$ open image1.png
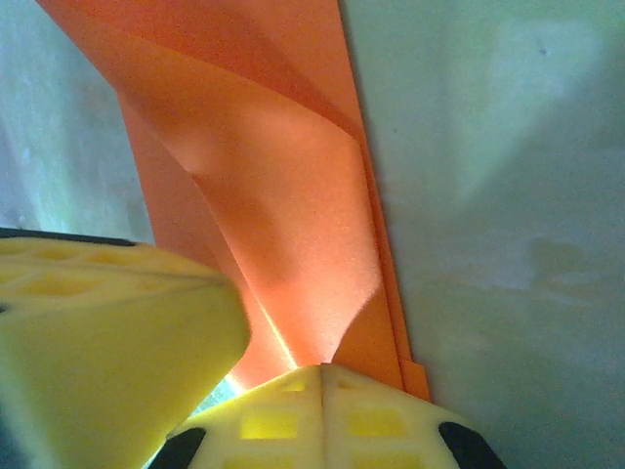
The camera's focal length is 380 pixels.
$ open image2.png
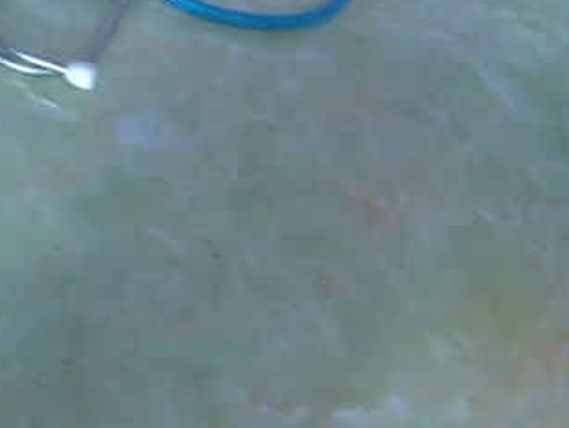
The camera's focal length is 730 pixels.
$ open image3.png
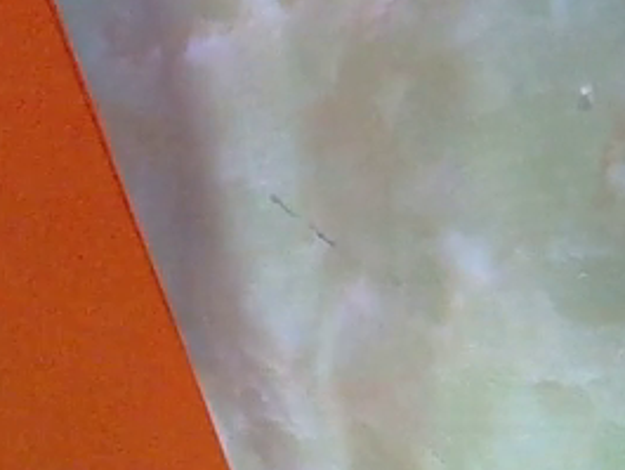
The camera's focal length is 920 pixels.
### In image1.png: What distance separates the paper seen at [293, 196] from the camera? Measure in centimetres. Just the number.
8.2

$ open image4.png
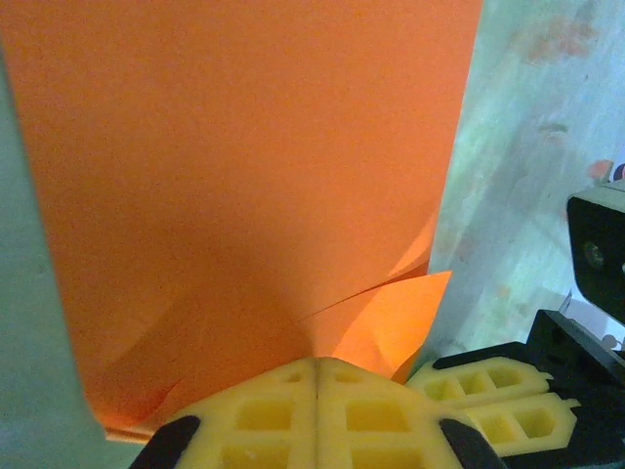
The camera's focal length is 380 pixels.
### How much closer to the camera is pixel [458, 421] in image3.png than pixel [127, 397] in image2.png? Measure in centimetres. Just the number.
11.5

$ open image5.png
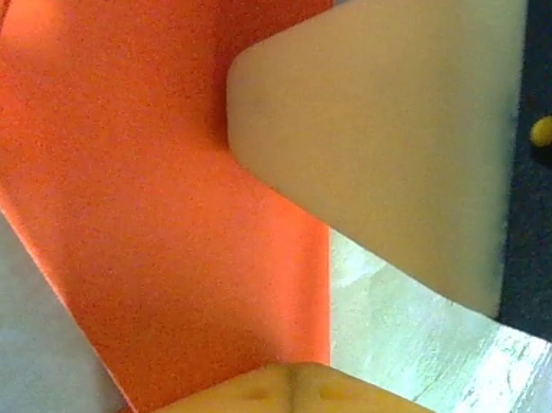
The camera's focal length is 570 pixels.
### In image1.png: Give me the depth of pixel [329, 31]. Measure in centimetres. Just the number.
6.6

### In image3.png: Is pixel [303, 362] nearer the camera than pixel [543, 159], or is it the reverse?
pixel [543, 159]

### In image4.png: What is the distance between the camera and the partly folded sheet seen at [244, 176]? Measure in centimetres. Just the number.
6.2

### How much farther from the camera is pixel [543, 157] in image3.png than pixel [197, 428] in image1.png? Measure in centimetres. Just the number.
4.4

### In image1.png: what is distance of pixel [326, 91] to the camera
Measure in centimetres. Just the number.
7.0

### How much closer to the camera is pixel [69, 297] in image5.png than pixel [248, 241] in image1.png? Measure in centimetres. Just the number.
3.0

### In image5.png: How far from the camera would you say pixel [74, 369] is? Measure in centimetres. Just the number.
7.0

